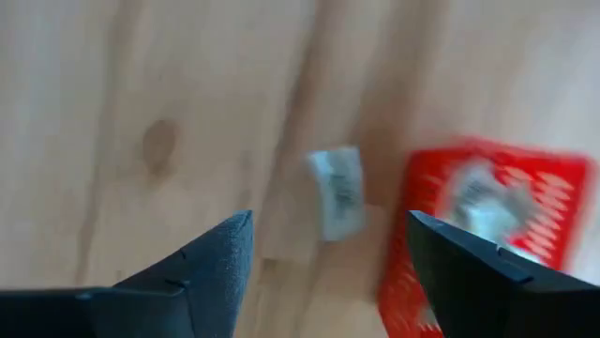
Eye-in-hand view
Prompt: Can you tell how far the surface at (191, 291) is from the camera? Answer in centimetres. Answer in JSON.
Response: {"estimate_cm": 6.0}

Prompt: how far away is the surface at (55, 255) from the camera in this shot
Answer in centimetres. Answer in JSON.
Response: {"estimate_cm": 17.0}

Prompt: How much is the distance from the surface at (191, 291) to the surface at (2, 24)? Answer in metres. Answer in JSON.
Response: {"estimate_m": 0.176}

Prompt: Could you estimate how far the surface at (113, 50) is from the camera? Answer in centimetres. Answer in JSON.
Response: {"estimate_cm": 16.1}

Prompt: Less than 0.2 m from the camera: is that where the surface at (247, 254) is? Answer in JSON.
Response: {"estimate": true}

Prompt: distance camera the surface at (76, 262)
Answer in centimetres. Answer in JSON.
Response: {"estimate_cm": 17.4}

